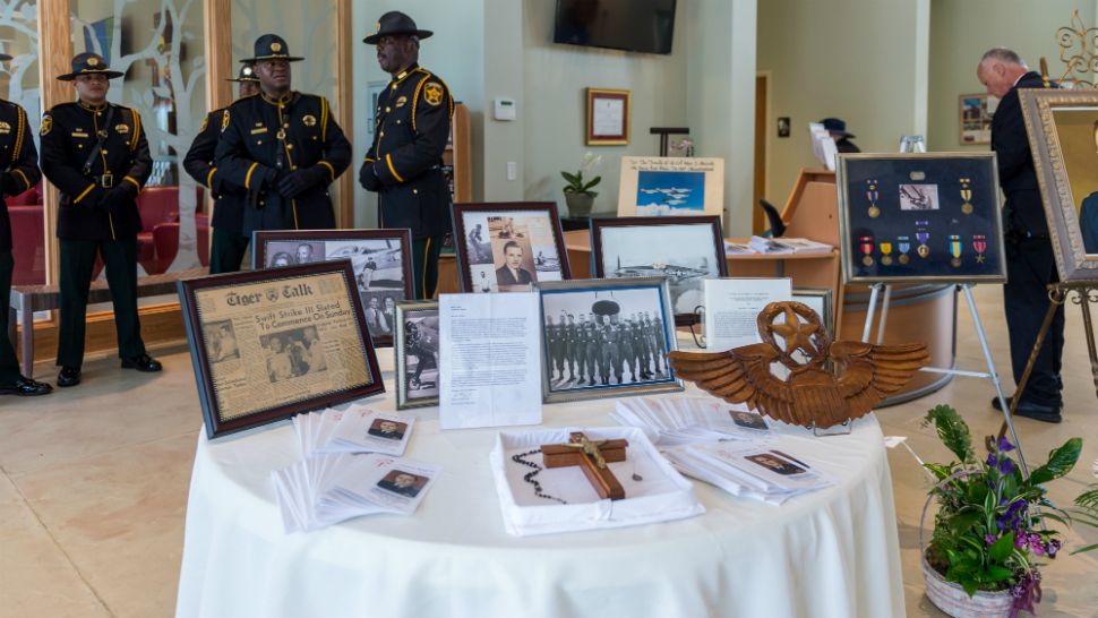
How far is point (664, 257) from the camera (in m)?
2.381
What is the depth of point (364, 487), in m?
1.361
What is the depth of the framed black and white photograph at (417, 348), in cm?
181.5
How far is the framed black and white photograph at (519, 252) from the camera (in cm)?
235.4
